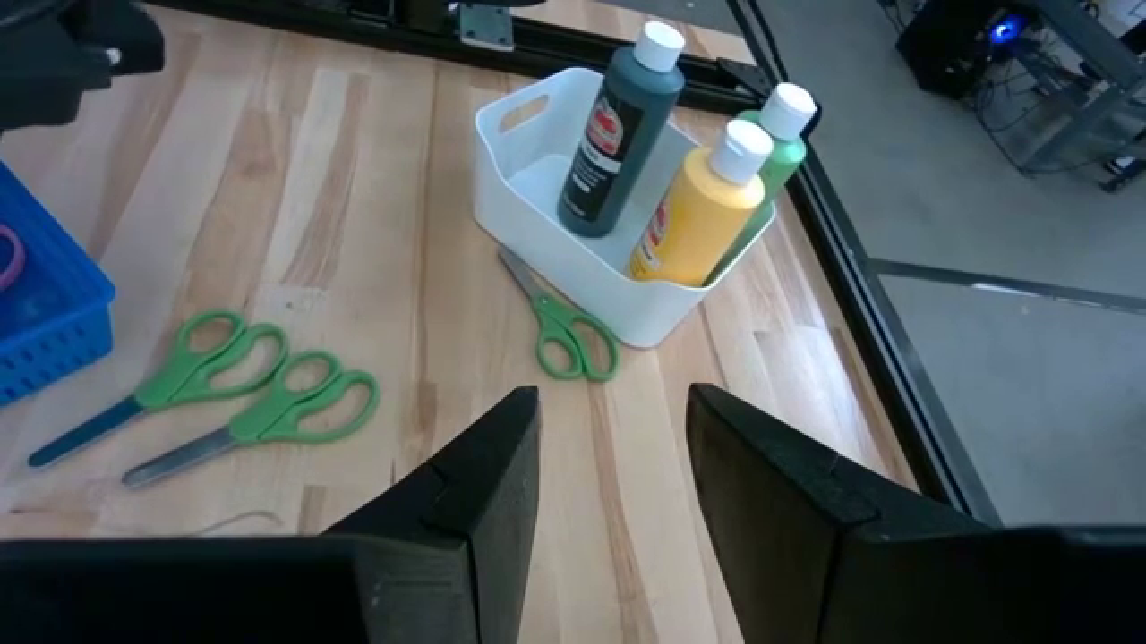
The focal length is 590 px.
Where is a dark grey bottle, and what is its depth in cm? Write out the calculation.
Pixel: (641, 86)
Edges: (592, 114), (653, 145)
Size in pixels = sqrt((653 - 592)^2 + (145 - 114)^2) = 68 px
Actual size ≈ 4.5 cm
Distance = focal length * actual size / size in pixels = 590 * 4.5 / 68 = 39.0 cm
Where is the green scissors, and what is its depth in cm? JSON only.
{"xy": [176, 385], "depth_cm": 30.7}
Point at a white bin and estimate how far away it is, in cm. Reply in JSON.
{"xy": [523, 154], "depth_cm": 47.0}
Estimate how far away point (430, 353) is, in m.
0.37
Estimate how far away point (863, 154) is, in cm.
248.9
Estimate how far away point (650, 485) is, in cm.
35.8
